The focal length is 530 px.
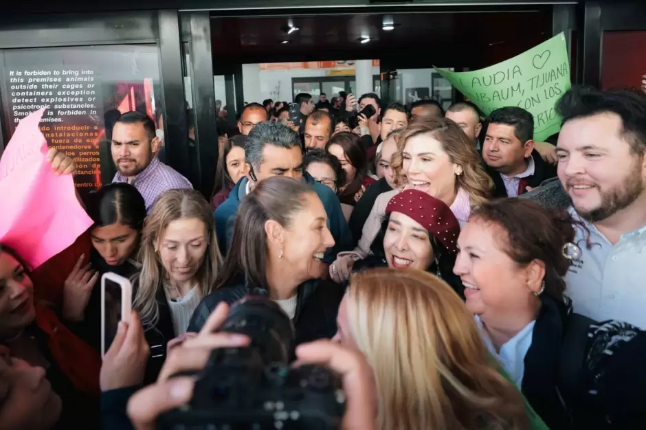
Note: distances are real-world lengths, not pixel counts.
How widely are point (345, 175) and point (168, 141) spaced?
1150mm

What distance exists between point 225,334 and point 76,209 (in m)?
1.34

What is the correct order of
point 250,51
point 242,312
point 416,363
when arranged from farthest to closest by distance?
1. point 250,51
2. point 416,363
3. point 242,312

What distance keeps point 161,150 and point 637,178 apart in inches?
93.9

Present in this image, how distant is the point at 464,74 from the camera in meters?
2.84

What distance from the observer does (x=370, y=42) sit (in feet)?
24.8

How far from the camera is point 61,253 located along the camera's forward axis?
185cm

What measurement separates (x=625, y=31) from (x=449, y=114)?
1147mm

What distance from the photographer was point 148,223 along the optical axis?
6.25 ft

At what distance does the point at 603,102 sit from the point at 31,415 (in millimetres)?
1735

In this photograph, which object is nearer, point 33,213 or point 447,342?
point 447,342

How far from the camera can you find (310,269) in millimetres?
1541

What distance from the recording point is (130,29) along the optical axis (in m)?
2.92

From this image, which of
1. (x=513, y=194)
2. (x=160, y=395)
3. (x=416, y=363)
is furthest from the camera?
(x=513, y=194)

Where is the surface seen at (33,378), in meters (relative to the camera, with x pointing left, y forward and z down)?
(0.45, 0.82, 0.25)

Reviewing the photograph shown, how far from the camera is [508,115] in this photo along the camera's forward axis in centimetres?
277

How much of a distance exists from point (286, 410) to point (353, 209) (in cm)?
250

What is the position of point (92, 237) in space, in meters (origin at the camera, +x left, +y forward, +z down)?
(0.85, 1.96, 0.08)

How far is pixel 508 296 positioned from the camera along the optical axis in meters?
1.41

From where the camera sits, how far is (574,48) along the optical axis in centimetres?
333

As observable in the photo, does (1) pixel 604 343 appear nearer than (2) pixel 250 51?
Yes

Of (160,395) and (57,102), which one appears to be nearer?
(160,395)

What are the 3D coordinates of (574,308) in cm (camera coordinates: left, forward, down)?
(-81, 171, 30)
